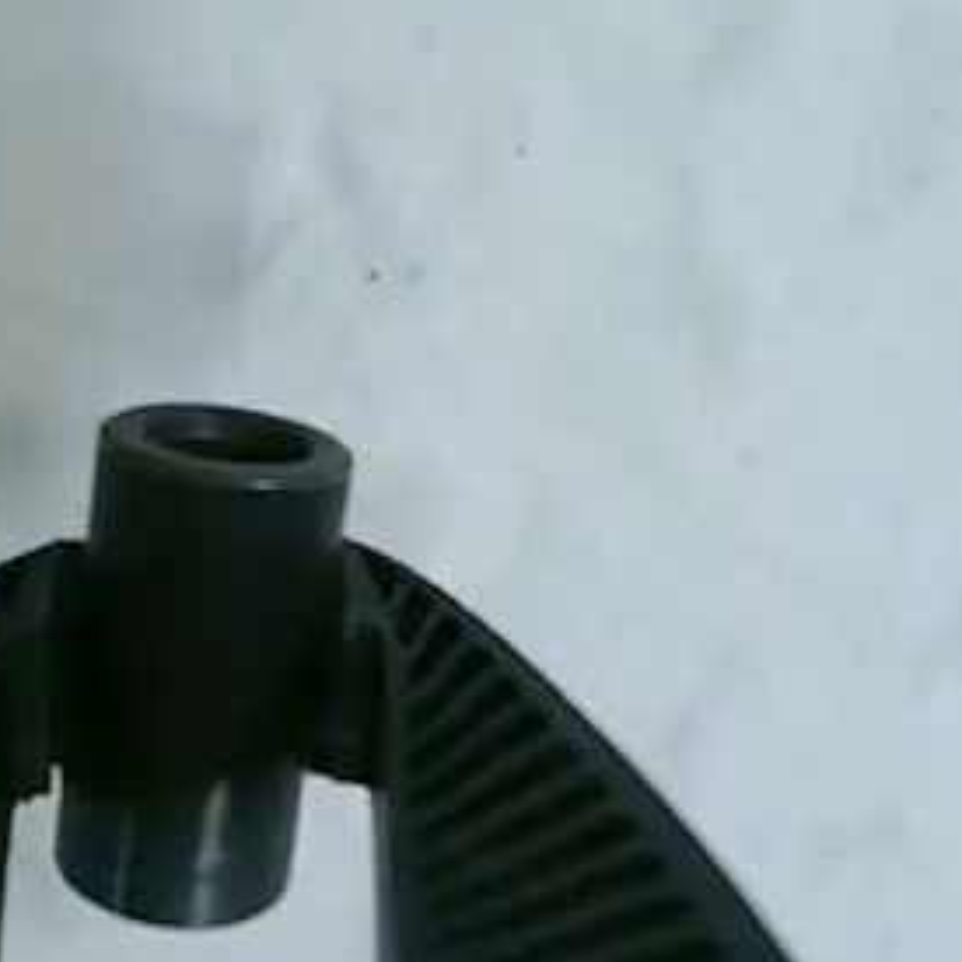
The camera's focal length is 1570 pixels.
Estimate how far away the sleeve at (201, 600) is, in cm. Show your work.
Real size ~ 4.2 cm
Edge pixels: (201, 407), (201, 928)
Size in pixels = 928 - 407 = 521 px
Distance from the camera = focal length * real size / size in pixels = 1570 * 4.2 / 521 = 12.7 cm
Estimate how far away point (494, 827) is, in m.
0.098
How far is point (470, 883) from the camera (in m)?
0.093
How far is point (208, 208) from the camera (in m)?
0.147
